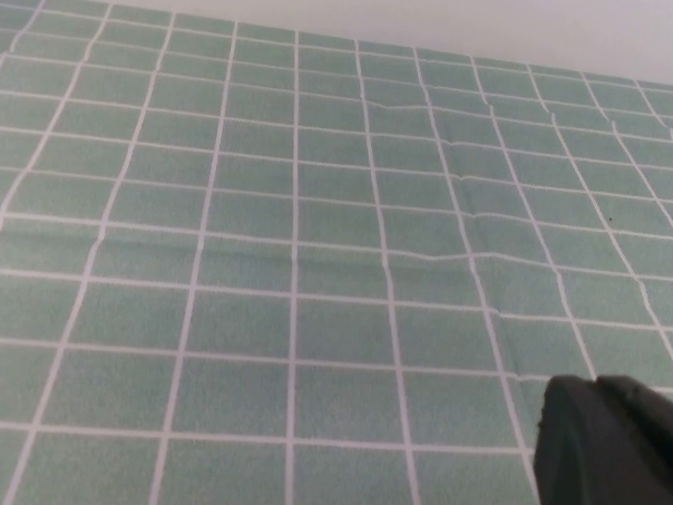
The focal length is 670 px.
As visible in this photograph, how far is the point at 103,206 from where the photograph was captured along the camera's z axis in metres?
0.408

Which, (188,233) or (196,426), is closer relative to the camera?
(196,426)

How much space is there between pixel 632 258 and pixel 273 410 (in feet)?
0.903

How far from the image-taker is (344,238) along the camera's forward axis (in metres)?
0.415

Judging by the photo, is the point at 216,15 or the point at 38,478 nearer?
the point at 38,478

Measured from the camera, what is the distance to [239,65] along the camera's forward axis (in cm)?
57.4

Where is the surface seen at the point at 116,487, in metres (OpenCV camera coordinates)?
(-0.089, 0.095, 0.274)

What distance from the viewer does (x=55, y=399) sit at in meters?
0.301

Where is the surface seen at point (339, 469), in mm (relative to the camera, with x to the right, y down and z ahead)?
(1, 95, 294)

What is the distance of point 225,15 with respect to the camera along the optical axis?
25.27 inches

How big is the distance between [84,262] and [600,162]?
1.298 ft

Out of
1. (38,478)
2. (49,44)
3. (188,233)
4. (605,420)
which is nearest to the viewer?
(605,420)

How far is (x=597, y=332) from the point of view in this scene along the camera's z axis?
389 millimetres

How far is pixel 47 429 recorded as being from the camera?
29.0 cm

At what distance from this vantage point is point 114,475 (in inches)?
10.93

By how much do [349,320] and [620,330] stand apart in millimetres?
161

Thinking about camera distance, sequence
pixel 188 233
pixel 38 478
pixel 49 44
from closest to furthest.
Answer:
pixel 38 478
pixel 188 233
pixel 49 44

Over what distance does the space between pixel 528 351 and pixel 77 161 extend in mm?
302

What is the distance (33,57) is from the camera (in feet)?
1.767

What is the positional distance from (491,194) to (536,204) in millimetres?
32

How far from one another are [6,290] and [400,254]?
0.218m

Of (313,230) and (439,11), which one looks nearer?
(313,230)

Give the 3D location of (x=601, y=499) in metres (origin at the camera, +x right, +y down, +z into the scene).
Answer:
(0.029, 0.027, 0.074)
